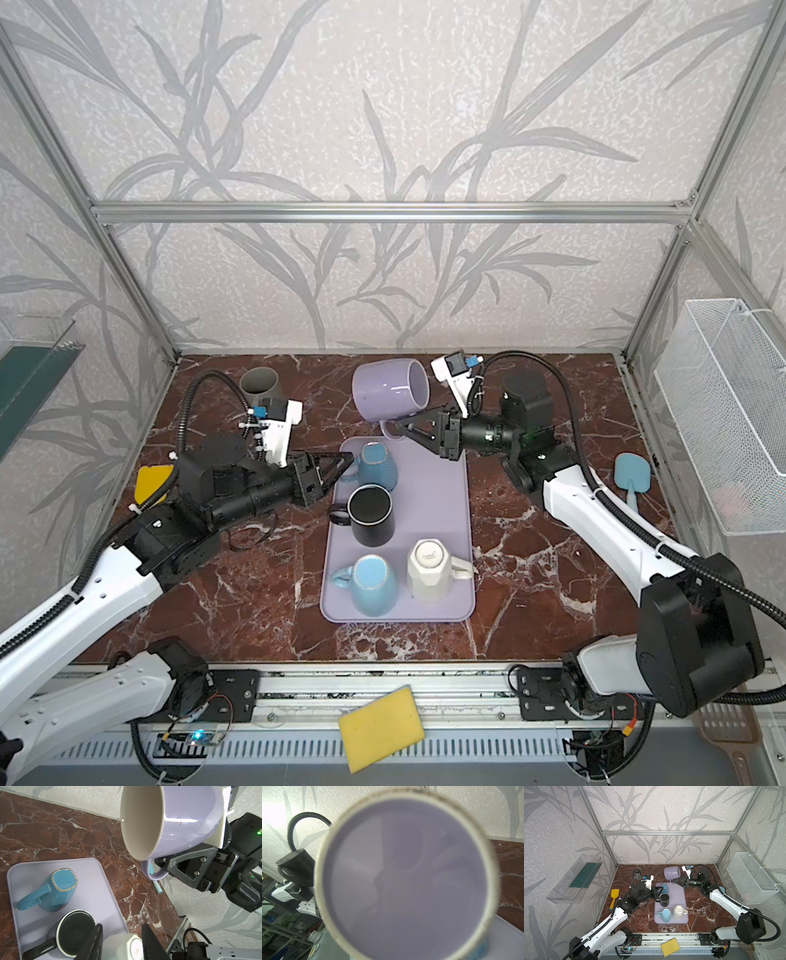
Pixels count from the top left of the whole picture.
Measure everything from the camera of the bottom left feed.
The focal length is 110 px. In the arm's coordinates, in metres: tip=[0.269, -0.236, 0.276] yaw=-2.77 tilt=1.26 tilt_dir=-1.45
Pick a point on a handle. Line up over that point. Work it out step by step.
Handle: pixel (163, 874)
Where the gripper would land: (62, 951)
Offset right in the picture ~ 0.065 m
Offset up in the picture ~ 0.073 m
Picture right, in the arm's axes = (cos(yaw), sin(yaw)) = (cos(-2.77), sin(-2.77)) = (-0.932, -0.363)
Picture up, in the arm's axes = (-sin(yaw), cos(yaw)) = (0.363, -0.932)
Move = offset right * picture right + offset up * picture up = 0.065 * (-0.932, -0.363) + 0.073 * (0.363, -0.932) = (-0.034, -0.092) m
Target = tip + move = (0.269, -0.236) + (-0.034, -0.092) = (0.235, -0.328) m
Length of the move = sqrt((-0.034)**2 + (-0.092)**2) = 0.098 m
Lined up to begin with (within 0.02 m)? 0.098 >= 0.02, so no
